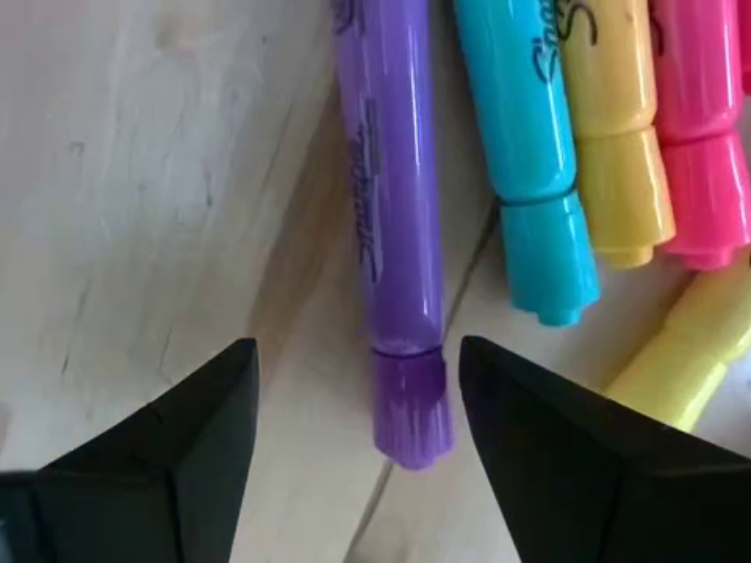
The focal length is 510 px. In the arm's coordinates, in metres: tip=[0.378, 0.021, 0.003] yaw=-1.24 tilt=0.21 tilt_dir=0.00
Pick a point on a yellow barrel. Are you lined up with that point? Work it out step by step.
Yellow barrel: at (747, 297)
Spot straight below the gripper: (368, 364)
Offset right in the picture ≈ 0.083 m
Offset up in the picture ≈ 0.014 m
Picture right, in the arm's axes = (cos(yaw), sin(yaw)) = (cos(-1.24), sin(-1.24)) = (0.325, -0.946)
Picture up, in the arm's axes = (-sin(yaw), cos(yaw)) = (0.946, 0.325)
Move = offset right × picture right + offset up × picture up = 0.083 × (0.325, -0.946) + 0.014 × (0.946, 0.325) = (0.040, -0.074) m
Target = tip + move = (0.378, 0.021) + (0.040, -0.074) = (0.418, -0.053) m
Distance to move = √(0.040² + (-0.074)²) = 0.084 m
Lined up (within 0.02 m)? 0.084 ≥ 0.02, so no
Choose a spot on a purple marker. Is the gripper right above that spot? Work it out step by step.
Purple marker: at (390, 235)
Spot straight below the gripper: (368, 364)
Offset right in the picture ≈ 0.002 m
Offset up in the picture ≈ 0.028 m
Picture right, in the arm's axes = (cos(yaw), sin(yaw)) = (cos(-1.24), sin(-1.24)) = (0.325, -0.946)
Picture up, in the arm's axes = (-sin(yaw), cos(yaw)) = (0.946, 0.325)
Move = offset right × picture right + offset up × picture up = 0.002 × (0.325, -0.946) + 0.028 × (0.946, 0.325) = (0.027, 0.007) m
Target = tip + move = (0.378, 0.021) + (0.027, 0.007) = (0.405, 0.028) m
Distance to move = √(0.027² + 0.007²) = 0.028 m
Lined up (within 0.02 m)? 0.028 ≥ 0.02, so no
